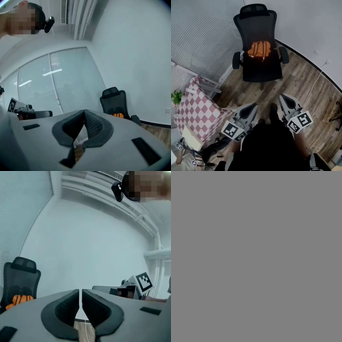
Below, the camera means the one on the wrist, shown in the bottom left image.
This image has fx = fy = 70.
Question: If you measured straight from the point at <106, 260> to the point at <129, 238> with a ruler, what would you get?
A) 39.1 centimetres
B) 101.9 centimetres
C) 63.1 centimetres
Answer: B)

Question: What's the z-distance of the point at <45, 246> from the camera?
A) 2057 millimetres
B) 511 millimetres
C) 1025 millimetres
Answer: C)

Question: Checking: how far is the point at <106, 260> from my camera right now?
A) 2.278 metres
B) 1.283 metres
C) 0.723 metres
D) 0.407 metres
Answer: B)

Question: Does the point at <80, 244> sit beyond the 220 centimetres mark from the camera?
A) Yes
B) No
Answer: B)

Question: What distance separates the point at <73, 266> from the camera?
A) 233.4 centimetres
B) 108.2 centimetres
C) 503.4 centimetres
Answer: B)

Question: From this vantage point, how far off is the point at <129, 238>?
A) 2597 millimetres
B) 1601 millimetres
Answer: B)

